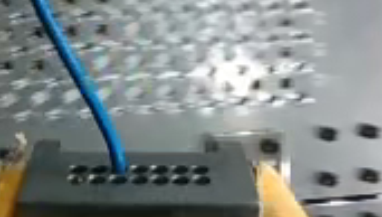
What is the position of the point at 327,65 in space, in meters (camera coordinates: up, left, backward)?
(0.028, -0.089, -0.452)

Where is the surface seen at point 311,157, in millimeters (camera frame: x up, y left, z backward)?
(-33, -79, -457)

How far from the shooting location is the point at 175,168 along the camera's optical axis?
0.391ft

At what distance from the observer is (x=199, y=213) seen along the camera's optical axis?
0.111m

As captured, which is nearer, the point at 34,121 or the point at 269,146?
the point at 34,121

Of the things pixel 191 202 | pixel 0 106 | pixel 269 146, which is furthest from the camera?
pixel 269 146

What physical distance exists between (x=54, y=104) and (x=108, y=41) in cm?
5.1

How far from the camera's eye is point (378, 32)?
1.505 ft

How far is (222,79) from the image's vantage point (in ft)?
1.428

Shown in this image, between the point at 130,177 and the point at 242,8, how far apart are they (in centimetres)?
32.9

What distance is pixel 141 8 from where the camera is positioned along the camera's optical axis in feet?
1.367

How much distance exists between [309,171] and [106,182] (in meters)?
0.356

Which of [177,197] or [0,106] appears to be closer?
[177,197]

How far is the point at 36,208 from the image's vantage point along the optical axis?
0.109 m

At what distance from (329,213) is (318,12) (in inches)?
5.29

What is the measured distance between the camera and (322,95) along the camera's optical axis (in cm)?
45.4

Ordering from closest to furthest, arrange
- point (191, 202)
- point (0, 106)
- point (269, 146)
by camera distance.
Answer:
1. point (191, 202)
2. point (0, 106)
3. point (269, 146)

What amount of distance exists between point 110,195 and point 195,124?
0.323 m

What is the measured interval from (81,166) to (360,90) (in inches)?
14.45

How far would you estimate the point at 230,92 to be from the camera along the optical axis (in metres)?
0.438

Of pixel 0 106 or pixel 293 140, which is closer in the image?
pixel 0 106

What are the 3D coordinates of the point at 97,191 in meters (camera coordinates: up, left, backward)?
(-0.014, 0.016, -0.112)

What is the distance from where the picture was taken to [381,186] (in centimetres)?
47.0
